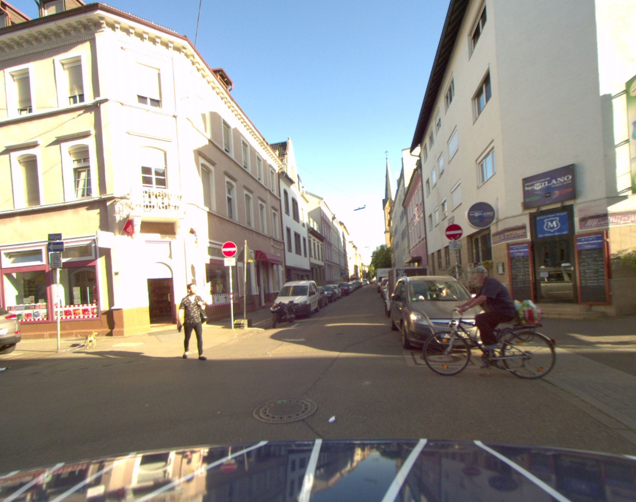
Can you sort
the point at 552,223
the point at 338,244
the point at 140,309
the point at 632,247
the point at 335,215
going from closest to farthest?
1. the point at 632,247
2. the point at 552,223
3. the point at 140,309
4. the point at 335,215
5. the point at 338,244

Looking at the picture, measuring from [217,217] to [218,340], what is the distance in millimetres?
6786

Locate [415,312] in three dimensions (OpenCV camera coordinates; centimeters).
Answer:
(203, 128, 634)

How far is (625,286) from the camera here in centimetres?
829

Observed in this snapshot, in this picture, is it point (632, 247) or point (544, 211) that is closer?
point (632, 247)

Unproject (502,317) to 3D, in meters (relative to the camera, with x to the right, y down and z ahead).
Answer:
(2.62, 0.96, 4.31)

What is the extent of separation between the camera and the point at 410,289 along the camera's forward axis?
24.3 feet

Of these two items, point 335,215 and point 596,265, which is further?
point 335,215

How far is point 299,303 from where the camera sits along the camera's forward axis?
47.1ft

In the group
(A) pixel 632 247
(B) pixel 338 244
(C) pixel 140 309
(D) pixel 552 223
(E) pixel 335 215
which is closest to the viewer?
(A) pixel 632 247

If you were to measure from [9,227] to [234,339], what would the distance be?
10.1m

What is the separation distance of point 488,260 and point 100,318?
1695cm

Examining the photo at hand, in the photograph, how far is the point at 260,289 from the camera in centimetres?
2044

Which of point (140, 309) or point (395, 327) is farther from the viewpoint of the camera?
point (140, 309)

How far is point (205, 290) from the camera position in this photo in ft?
43.7

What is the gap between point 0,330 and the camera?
8503mm

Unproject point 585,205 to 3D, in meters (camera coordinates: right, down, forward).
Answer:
(7.67, -1.28, 9.04)

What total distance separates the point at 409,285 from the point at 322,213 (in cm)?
4422

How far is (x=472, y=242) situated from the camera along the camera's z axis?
50.3ft

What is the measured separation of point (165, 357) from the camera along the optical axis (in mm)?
7912

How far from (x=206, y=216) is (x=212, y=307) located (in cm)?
411

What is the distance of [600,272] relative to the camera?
8.57 m

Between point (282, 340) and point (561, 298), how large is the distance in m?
9.40
